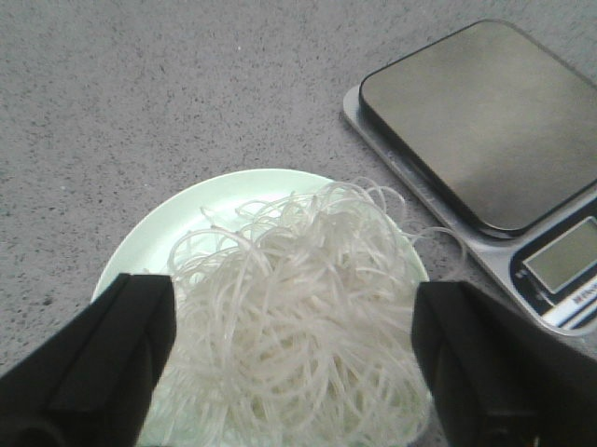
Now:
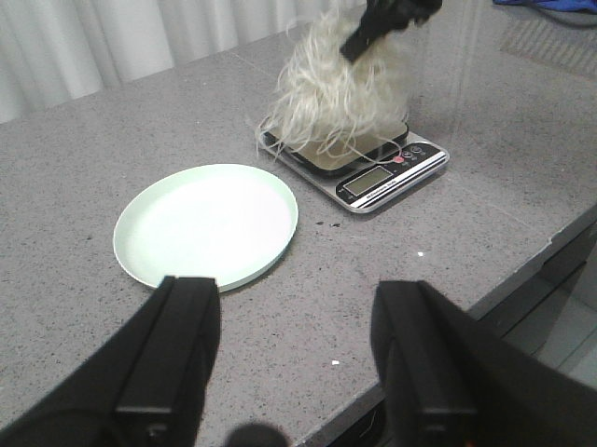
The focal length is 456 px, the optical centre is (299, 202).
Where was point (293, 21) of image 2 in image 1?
out of view
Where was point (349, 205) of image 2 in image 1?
[538, 316]
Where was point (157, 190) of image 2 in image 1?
[168, 215]
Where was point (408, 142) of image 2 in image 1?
out of view
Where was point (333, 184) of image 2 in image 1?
[503, 253]
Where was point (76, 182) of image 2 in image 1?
[32, 162]
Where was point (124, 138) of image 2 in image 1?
[115, 69]
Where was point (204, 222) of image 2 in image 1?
hidden
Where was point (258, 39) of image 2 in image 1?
out of view
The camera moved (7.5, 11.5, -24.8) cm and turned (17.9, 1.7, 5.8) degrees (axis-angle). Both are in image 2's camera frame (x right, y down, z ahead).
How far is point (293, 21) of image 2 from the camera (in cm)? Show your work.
In image 1: out of view, so can't triangulate
Estimated depth ≈ 90.2 cm
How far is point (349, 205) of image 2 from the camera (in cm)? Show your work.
In image 1: (538, 316)
Lens distortion: small
Without the rotation = (538, 316) rotated by (-17.9, -1.7, -5.8) degrees = (570, 453)
Disparity in y = 453 - 205 = 248 px
Pixels from centre = 453 - 202 = 251 px
Depth = (focal length · move down - pixels from centre · move ahead) / disparity = (456 · 11.5 - 251 · (-24.8)) / 248 = (5244 - (-6224.8)) / 248 = 11468.8 / 248 = 46.2 cm
